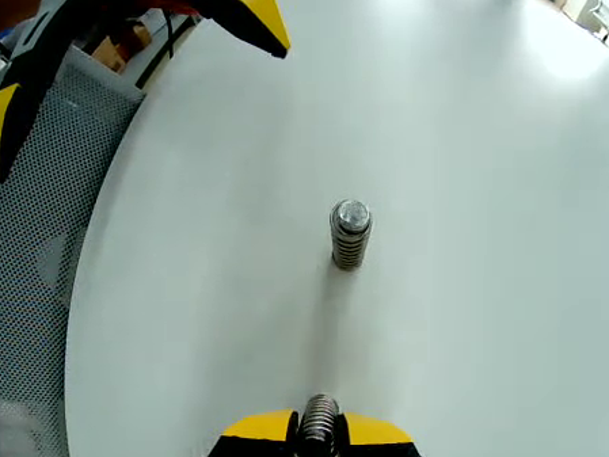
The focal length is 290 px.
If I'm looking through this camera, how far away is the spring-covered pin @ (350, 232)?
Approximately 0.102m.

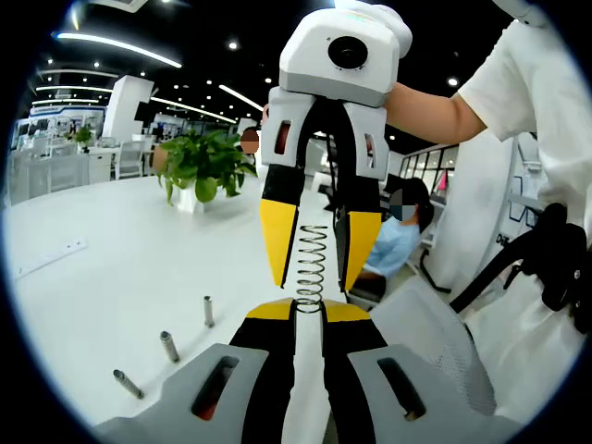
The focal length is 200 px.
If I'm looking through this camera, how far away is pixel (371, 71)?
Approximately 0.090m.

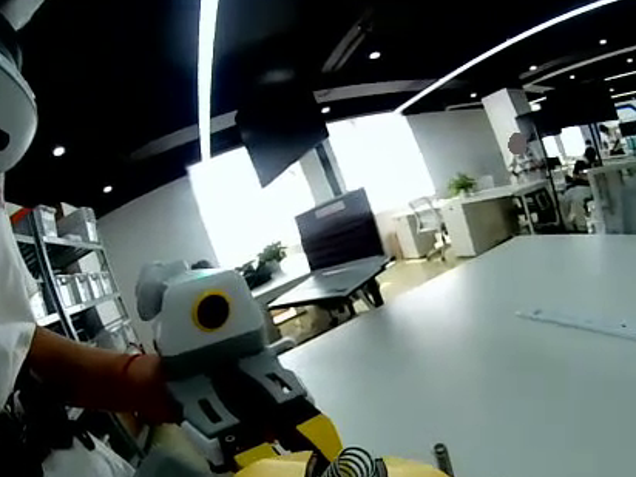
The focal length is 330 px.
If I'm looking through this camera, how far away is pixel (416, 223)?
Approximately 4.579m.

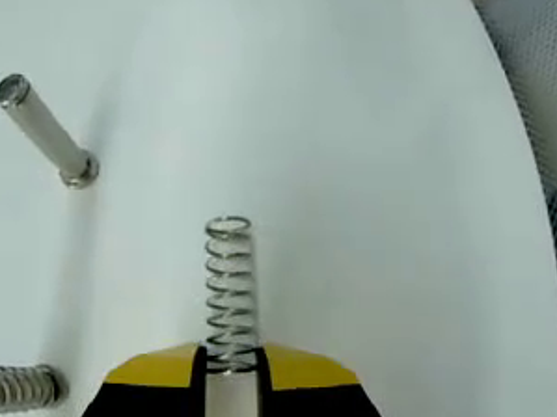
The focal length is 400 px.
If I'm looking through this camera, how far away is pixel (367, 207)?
Approximately 0.147m.

